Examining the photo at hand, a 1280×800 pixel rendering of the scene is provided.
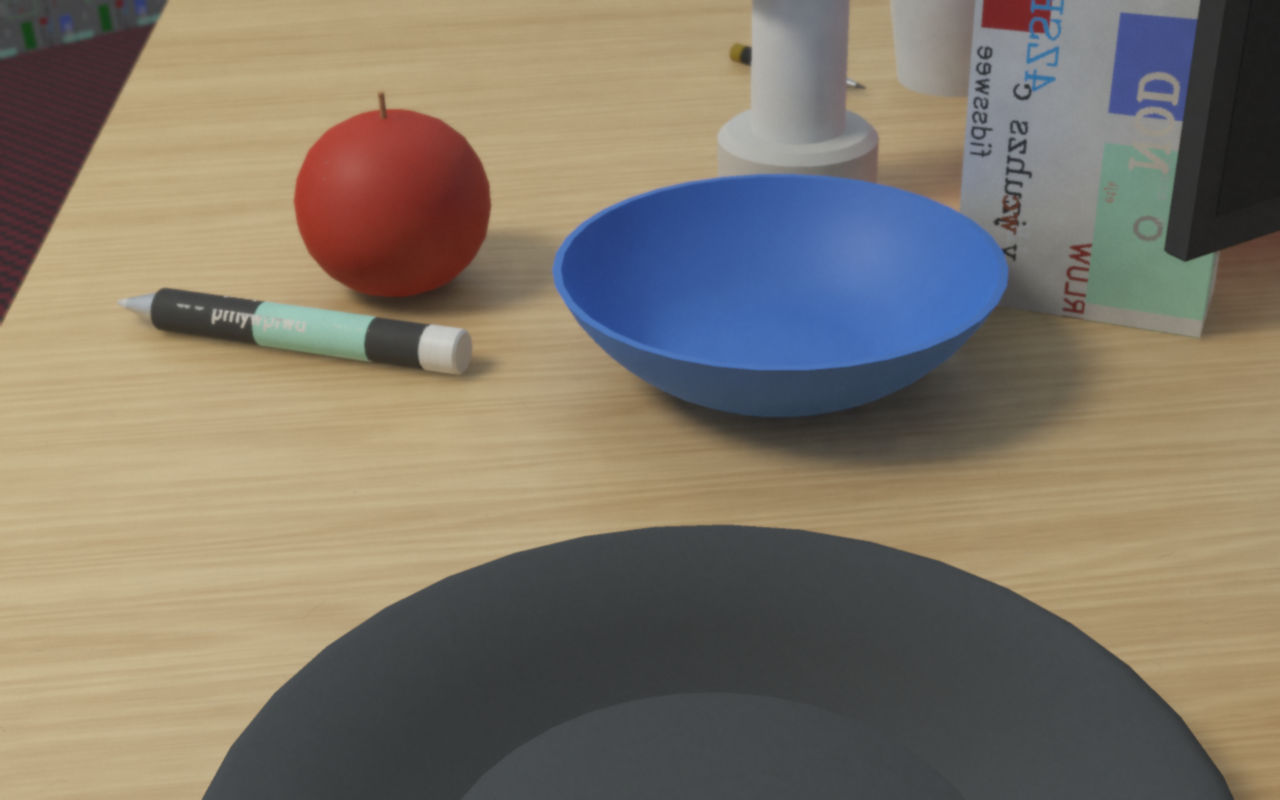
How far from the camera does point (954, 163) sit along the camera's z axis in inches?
29.62

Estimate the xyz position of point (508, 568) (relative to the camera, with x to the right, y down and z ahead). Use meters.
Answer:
(-0.036, 0.047, 0.451)

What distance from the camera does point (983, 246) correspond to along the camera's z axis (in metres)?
0.582

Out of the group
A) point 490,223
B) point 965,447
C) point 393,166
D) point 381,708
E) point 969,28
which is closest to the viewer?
point 381,708

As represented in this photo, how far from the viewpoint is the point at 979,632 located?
1.402 feet

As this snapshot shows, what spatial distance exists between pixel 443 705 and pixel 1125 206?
317mm

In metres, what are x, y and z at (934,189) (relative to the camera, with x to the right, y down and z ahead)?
(0.131, -0.094, 0.727)

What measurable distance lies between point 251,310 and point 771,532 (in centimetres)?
24.5

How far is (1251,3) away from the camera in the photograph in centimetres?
41.0

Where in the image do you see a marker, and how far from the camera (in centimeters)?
(306, 329), 60.0 centimeters

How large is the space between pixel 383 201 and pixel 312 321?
2.03 inches

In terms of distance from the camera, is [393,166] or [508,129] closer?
[393,166]

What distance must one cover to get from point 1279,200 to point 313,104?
53.6cm

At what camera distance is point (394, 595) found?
18.85 inches

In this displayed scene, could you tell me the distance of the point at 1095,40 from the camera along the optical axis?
563mm

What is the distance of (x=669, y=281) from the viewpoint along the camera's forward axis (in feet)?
2.041

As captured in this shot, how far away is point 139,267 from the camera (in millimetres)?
681

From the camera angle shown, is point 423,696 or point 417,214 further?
point 417,214
